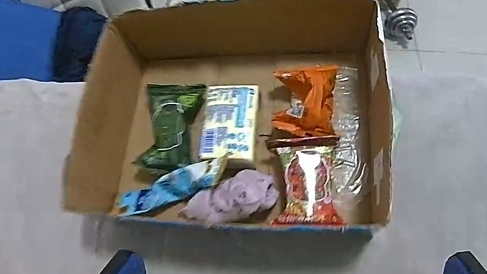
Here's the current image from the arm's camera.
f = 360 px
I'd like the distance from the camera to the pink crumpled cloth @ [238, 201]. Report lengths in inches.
14.1 in
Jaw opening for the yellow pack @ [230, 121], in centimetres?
6.2 cm
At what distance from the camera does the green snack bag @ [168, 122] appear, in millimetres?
406 mm
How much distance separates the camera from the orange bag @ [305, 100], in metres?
0.424 m
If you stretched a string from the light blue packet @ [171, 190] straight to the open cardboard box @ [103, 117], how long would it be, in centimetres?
12.7 cm
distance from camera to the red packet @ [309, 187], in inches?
14.8 in
